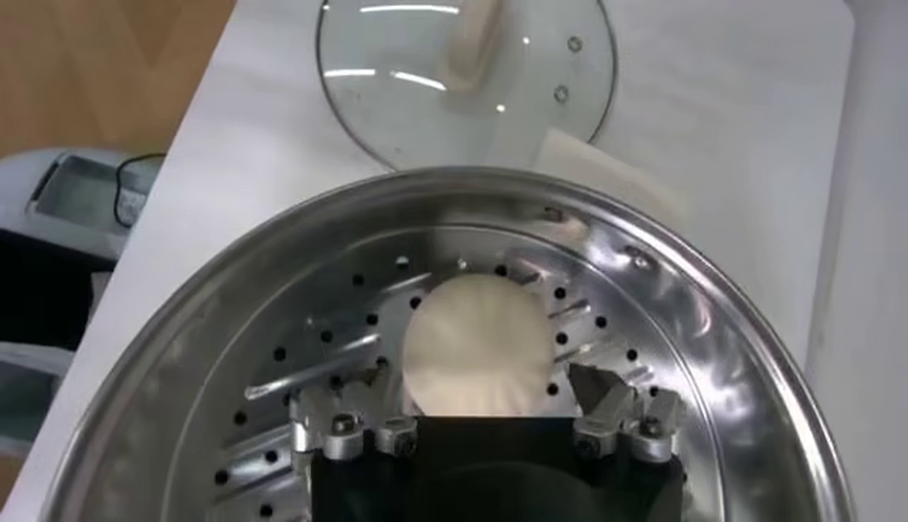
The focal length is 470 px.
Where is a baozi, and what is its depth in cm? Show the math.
Position in the image: (477, 345)
Edges: (403, 345), (555, 345)
Size in pixels = 555 - 403 = 152 px
True size ≈ 7.3 cm
Distance from the camera = focal length · true size / size in pixels = 470 · 7.3 / 152 = 22.6 cm
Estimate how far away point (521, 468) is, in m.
0.137
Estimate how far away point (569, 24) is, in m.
0.458
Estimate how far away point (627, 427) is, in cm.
15.5
